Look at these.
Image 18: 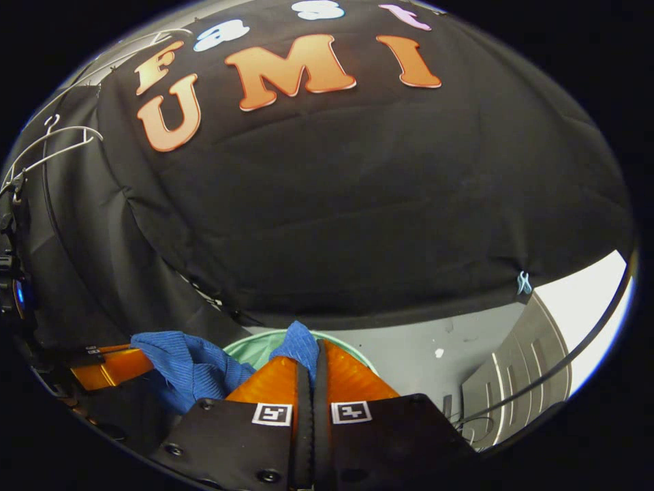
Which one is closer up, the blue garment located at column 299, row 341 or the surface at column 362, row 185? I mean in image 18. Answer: The blue garment located at column 299, row 341.
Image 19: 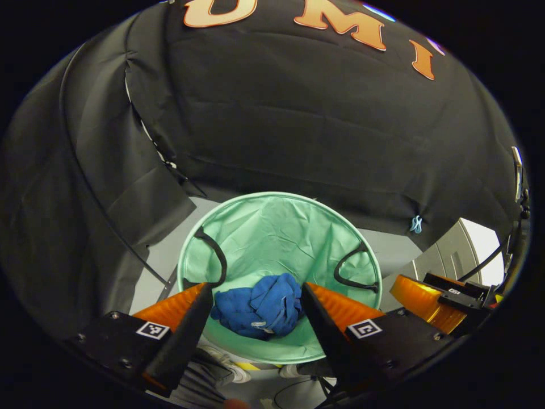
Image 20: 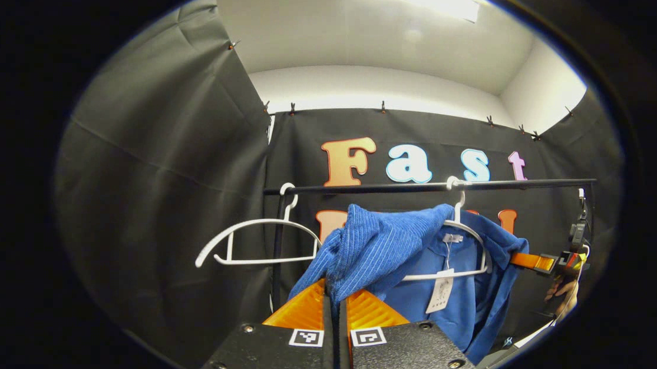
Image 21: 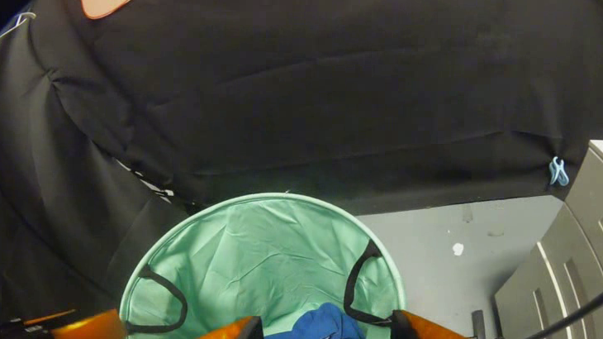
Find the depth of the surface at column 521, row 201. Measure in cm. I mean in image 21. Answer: 77.5 centimetres.
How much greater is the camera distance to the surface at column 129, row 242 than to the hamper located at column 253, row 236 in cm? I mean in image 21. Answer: 32.6 centimetres.
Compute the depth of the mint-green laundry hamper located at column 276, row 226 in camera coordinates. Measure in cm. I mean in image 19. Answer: 49.2 centimetres.
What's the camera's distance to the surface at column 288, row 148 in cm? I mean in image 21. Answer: 84.3 centimetres.
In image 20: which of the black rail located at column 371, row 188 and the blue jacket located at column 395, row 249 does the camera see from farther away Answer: The black rail.
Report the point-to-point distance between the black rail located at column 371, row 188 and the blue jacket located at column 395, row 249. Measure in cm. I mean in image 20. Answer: 21.1 centimetres.
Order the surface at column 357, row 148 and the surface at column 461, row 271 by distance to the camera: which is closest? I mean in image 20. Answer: The surface at column 461, row 271.
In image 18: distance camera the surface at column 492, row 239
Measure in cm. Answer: 73.3 centimetres.
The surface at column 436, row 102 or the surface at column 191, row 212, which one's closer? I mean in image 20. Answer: The surface at column 191, row 212.
